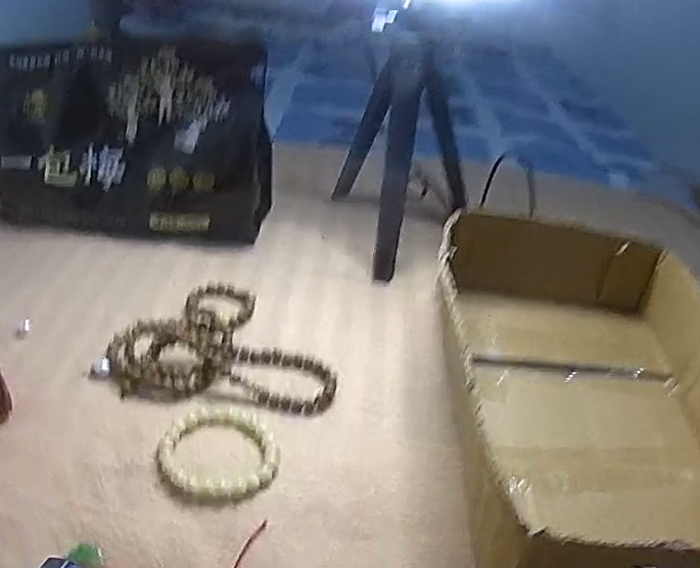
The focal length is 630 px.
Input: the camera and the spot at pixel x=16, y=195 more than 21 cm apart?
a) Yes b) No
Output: a
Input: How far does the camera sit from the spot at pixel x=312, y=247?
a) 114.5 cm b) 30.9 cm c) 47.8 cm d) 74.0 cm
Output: c
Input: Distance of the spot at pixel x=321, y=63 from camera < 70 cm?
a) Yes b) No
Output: b
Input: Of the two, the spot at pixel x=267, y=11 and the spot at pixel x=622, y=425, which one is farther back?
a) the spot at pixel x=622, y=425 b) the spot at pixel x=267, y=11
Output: b
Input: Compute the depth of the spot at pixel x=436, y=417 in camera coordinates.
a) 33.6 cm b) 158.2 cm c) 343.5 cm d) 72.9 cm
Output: a
